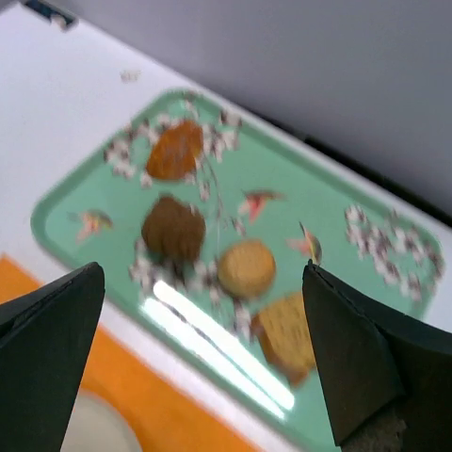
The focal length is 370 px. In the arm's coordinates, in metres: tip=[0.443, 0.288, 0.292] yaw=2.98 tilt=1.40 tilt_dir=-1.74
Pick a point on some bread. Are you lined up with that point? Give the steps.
Bread: at (247, 268)
Where the gripper would land if it went straight down: (193, 372)
Error right in the image ≈ 0.053 m
Error up in the image ≈ 0.101 m
Image right, in the arm's axes = (cos(yaw), sin(yaw)) = (cos(2.98), sin(2.98)) = (-0.987, 0.161)
Image up, in the arm's axes = (-sin(yaw), cos(yaw)) = (-0.161, -0.987)
Move = error right × image right + error up × image up = 0.053 × (-0.987, 0.161) + 0.101 × (-0.161, -0.987) = (-0.069, -0.091) m
Target = tip + move = (0.443, 0.288) + (-0.069, -0.091) = (0.374, 0.197) m
Length of the move = √((-0.069)² + (-0.091)²) = 0.114 m
Lined up (within 0.02 m)? 0.114 ≥ 0.02, so no
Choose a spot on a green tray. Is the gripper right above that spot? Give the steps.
Green tray: at (89, 218)
Where the gripper would land if it went straight down: (193, 372)
Error right in the image ≈ -0.135 m
Error up in the image ≈ 0.174 m
Image right, in the arm's axes = (cos(yaw), sin(yaw)) = (cos(2.98), sin(2.98)) = (-0.987, 0.161)
Image up, in the arm's axes = (-sin(yaw), cos(yaw)) = (-0.161, -0.987)
Move = error right × image right + error up × image up = -0.135 × (-0.987, 0.161) + 0.174 × (-0.161, -0.987) = (0.105, -0.193) m
Target = tip + move = (0.443, 0.288) + (0.105, -0.193) = (0.548, 0.095) m
Length of the move = √(0.105² + (-0.193)²) = 0.220 m
Lined up (within 0.02 m)? 0.220 ≥ 0.02, so no
